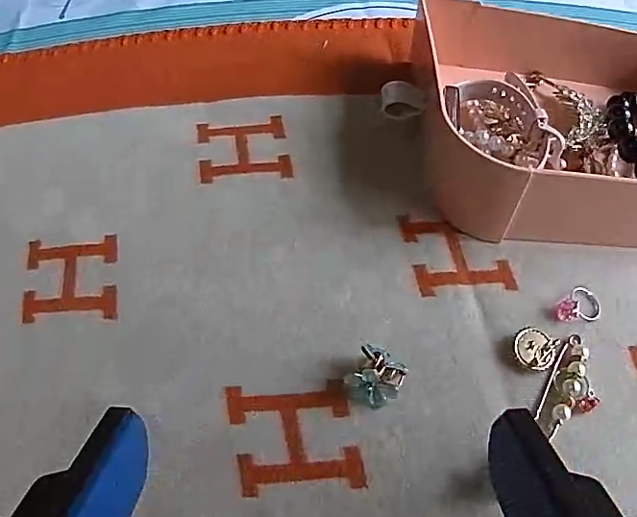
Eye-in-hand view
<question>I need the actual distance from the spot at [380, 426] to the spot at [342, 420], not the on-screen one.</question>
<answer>1.5 centimeters</answer>
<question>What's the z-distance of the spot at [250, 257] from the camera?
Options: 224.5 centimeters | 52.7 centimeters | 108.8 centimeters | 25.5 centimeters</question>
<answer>25.5 centimeters</answer>
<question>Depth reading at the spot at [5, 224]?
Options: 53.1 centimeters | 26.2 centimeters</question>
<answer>26.2 centimeters</answer>
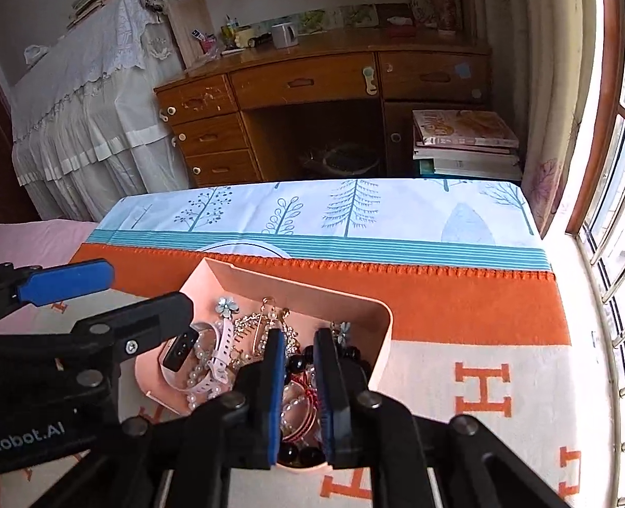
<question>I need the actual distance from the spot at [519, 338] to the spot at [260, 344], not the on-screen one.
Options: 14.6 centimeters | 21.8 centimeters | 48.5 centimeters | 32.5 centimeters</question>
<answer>21.8 centimeters</answer>
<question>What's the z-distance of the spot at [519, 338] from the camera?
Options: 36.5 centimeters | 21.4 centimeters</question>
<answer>21.4 centimeters</answer>
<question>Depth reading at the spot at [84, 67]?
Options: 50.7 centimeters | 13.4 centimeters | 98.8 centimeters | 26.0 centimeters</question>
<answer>98.8 centimeters</answer>
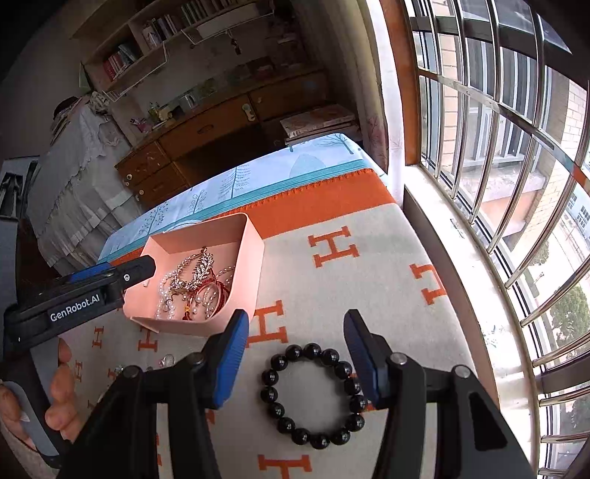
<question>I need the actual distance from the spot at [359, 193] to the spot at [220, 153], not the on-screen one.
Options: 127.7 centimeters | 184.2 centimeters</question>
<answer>127.7 centimeters</answer>
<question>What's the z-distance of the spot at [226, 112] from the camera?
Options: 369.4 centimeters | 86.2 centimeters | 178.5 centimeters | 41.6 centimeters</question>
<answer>86.2 centimeters</answer>
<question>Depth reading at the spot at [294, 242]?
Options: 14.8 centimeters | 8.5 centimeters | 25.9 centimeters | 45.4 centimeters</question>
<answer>25.9 centimeters</answer>
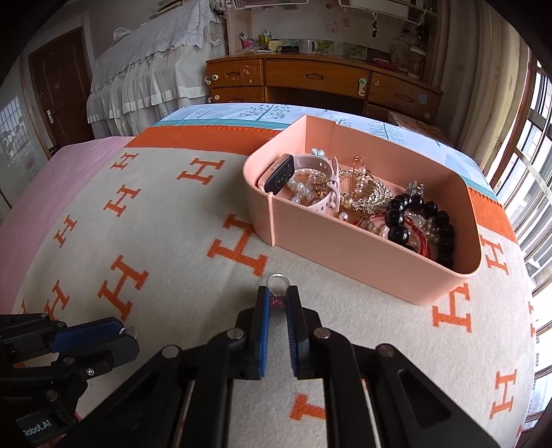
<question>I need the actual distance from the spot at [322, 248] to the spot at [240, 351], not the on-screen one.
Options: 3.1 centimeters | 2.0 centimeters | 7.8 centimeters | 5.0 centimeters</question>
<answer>7.8 centimeters</answer>
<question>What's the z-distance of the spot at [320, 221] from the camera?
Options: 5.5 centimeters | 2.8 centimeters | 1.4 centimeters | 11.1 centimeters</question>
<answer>11.1 centimeters</answer>
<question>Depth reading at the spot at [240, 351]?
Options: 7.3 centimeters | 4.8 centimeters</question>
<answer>7.3 centimeters</answer>
